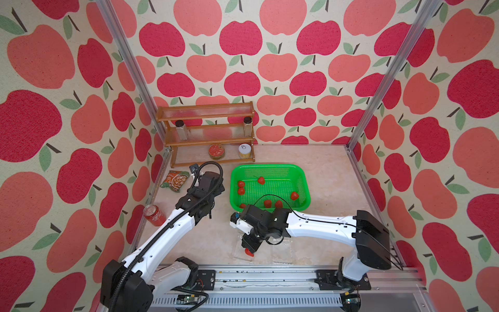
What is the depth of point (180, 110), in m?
1.005
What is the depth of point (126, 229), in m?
0.850
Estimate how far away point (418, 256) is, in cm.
76.2
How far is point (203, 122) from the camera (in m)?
1.145
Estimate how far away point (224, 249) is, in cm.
83.8
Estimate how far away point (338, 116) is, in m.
1.112
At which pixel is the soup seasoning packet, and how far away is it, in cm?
(175, 180), 104.2 cm
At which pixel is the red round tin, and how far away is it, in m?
(216, 151), 1.140 m
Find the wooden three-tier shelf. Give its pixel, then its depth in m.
(209, 133), 1.184 m
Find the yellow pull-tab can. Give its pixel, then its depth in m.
(245, 150), 1.125 m
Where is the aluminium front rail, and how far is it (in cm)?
(267, 289), 74.3 cm
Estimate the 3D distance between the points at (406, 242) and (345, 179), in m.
0.378
